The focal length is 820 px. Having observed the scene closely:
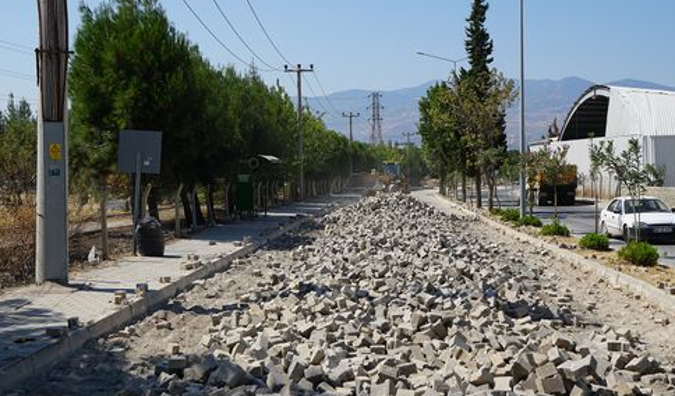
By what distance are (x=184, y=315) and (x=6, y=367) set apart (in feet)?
12.5

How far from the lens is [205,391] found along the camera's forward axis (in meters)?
6.90

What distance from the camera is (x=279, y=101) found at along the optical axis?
50982mm

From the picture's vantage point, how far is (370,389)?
7.12 metres

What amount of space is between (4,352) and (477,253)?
1291cm

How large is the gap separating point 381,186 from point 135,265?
6121cm

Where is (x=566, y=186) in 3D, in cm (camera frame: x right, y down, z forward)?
(1405, -73, 4977)

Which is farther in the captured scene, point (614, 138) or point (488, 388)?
point (614, 138)

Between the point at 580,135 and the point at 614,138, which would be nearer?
the point at 614,138

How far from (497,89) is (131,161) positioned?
946 inches

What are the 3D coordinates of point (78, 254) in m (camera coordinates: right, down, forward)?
(-6.05, 1.32, 19.28)

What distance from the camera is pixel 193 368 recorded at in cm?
750

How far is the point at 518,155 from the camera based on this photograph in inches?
1341

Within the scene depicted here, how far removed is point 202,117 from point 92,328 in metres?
15.8

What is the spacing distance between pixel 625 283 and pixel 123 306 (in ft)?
27.8

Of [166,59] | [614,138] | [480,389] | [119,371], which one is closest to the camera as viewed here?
[480,389]

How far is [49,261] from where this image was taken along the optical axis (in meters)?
13.3

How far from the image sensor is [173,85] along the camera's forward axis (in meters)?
23.4

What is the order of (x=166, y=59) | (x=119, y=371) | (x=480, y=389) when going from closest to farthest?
(x=480, y=389) < (x=119, y=371) < (x=166, y=59)

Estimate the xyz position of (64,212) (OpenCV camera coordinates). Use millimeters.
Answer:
(-4403, 235, 13297)

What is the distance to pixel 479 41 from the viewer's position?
159 ft

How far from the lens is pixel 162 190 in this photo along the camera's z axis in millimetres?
28402

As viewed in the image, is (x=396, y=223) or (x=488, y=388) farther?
(x=396, y=223)
